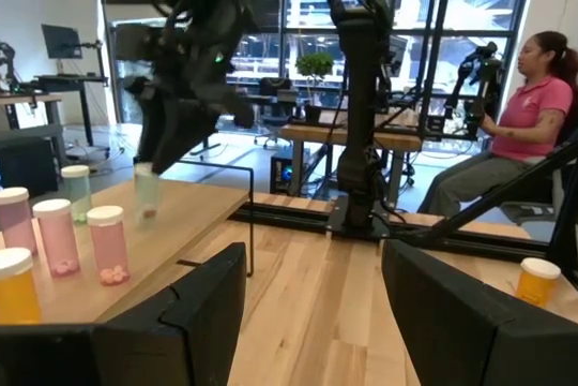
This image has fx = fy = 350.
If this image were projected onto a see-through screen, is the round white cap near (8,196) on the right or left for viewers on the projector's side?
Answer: Left
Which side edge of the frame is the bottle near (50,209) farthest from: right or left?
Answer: Right
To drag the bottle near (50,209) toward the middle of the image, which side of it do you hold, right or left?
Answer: Right
